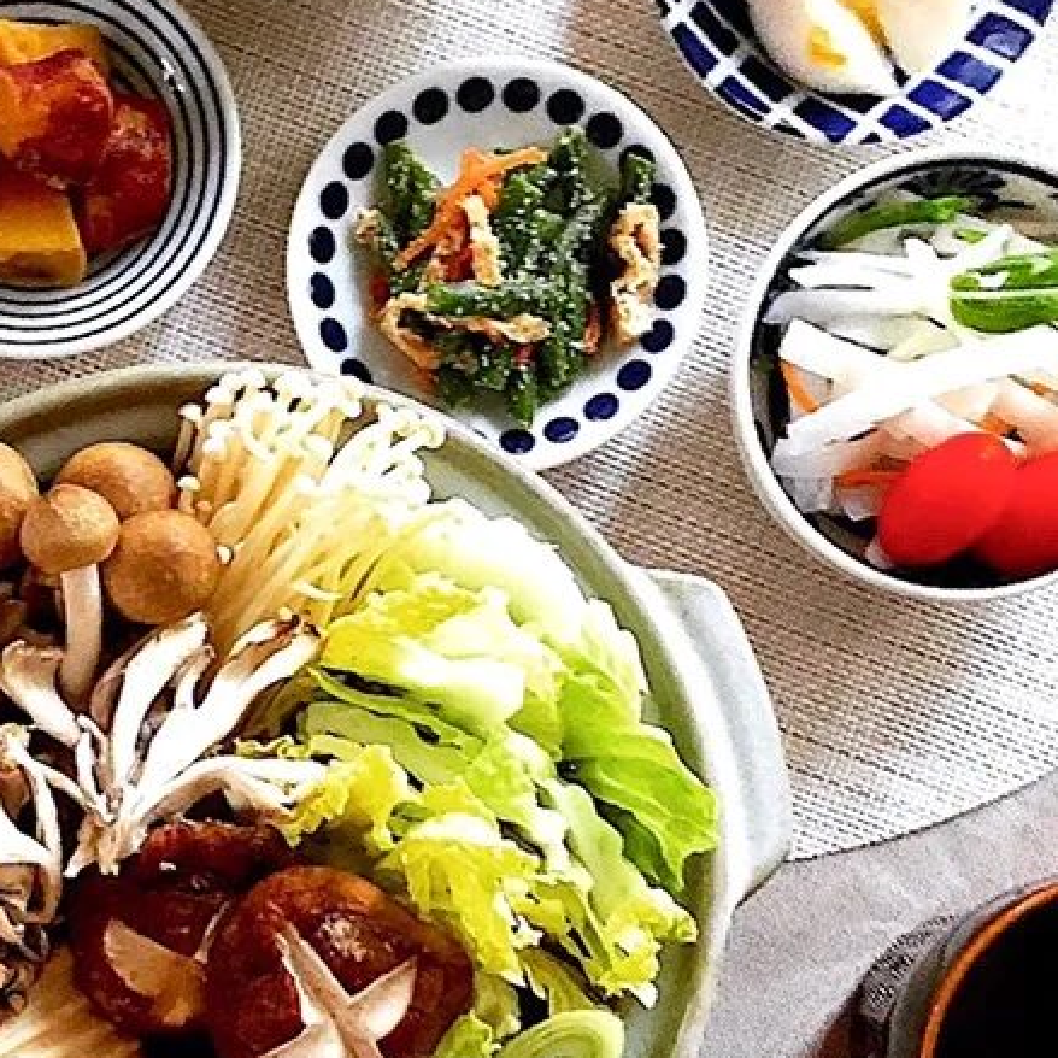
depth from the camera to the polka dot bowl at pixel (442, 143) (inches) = 31.7
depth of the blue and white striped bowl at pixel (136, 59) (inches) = 31.5
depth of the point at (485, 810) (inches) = 26.7
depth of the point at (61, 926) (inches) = 27.8
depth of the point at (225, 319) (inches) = 31.9
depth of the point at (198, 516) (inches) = 27.6
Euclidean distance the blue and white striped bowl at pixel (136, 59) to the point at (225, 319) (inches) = 2.5
